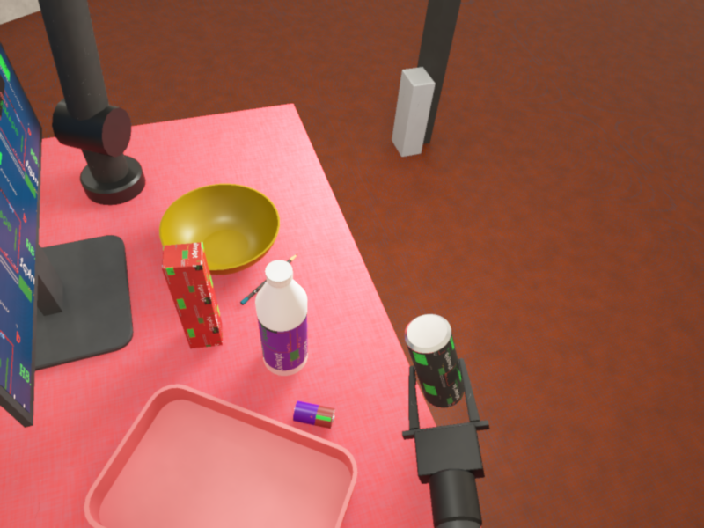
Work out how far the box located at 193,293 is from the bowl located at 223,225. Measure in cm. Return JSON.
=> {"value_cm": 26.1}
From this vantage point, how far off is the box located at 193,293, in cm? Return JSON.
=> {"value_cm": 64.2}
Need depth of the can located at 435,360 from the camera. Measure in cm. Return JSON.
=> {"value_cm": 58.4}
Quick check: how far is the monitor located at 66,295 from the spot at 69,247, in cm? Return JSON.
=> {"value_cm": 9.5}
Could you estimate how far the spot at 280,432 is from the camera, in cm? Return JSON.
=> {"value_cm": 65.4}
